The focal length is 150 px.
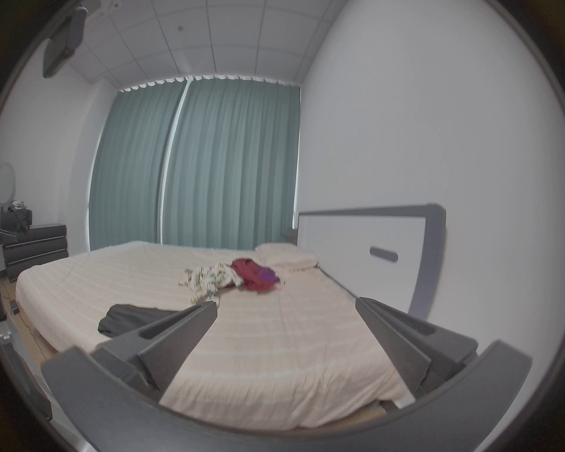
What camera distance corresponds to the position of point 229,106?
69.54 inches

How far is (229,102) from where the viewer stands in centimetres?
175.7

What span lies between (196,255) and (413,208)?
4.894 feet

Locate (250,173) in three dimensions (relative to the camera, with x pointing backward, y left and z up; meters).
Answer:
(-1.911, 0.414, 0.694)

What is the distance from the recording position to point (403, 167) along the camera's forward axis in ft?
1.491

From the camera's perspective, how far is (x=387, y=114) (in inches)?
19.65

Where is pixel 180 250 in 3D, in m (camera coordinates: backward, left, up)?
(-1.338, 1.006, -0.238)

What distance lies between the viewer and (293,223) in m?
2.048

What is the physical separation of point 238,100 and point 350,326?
2.715 meters

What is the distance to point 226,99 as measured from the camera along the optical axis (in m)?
1.741

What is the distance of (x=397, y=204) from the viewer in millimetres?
490

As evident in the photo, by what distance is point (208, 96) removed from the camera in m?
1.677

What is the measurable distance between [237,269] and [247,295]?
152mm

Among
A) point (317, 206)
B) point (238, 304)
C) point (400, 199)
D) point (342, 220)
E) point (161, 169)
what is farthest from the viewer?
point (161, 169)

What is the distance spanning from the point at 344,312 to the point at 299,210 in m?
1.355

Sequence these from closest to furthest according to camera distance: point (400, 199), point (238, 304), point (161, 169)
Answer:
point (400, 199) → point (238, 304) → point (161, 169)

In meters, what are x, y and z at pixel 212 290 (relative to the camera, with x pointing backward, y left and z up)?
(-0.604, 0.303, -0.280)

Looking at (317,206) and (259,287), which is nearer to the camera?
(259,287)

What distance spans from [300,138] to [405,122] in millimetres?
1751

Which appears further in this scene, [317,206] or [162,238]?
[162,238]

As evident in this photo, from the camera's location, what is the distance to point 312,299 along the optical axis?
702mm

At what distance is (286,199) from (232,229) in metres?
0.821
